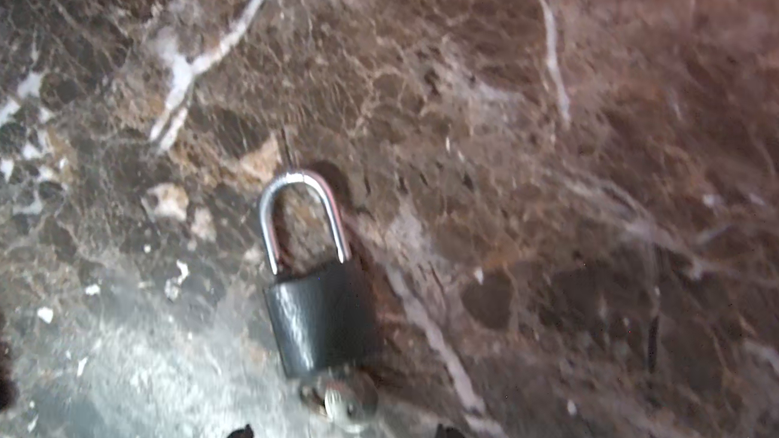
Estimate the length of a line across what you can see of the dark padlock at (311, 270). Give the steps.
Real span ≈ 2.6 cm
Edges: (275, 280), (356, 259)
Apparent span = √((356 - 275)² + (280 - 259)²) = 84 px
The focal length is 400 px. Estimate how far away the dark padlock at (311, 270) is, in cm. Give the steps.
Depth = focal length · real span / apparent span = 400 · 2.6 / 84 = 12.4 cm
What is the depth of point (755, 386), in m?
0.12
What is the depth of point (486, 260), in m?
0.13
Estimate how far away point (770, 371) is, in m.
0.12
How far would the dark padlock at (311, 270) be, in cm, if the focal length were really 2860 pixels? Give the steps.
Depth = focal length · real span / apparent span = 2860 · 2.6 / 84 = 88.5 cm
